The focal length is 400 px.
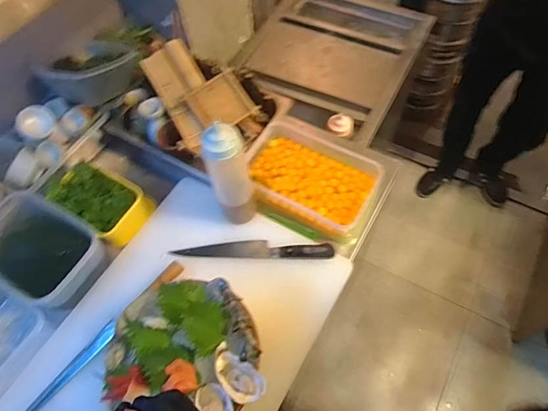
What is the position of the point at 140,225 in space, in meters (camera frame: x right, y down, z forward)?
(-0.269, 0.040, 0.809)

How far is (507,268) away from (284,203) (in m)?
1.349

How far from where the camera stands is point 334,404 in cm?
151.4

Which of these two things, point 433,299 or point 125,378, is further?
point 433,299

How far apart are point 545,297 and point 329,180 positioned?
50.09 inches

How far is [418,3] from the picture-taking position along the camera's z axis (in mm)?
1793

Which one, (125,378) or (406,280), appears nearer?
(125,378)

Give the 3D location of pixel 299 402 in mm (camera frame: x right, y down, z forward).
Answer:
(93, 725, 1485)

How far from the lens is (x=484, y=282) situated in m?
1.682

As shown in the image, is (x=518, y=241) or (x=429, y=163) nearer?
(x=518, y=241)

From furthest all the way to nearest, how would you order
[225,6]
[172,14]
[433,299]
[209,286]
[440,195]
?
[440,195] > [433,299] > [225,6] > [172,14] > [209,286]

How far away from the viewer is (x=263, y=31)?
4.260ft

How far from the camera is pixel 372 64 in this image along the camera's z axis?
1.177m

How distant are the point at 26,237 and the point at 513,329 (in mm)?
1721

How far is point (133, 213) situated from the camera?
790mm

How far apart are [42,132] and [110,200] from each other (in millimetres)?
251

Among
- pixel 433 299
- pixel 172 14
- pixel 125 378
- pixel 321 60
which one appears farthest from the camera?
pixel 433 299

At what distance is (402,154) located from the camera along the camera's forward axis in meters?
2.053

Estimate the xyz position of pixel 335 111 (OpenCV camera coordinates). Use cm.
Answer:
(16.3, -25.0, 106.6)

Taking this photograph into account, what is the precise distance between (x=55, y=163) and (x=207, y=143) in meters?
0.474

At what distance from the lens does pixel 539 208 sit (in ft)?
6.613

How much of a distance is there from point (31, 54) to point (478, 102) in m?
1.561

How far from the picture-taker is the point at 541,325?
1.570 metres
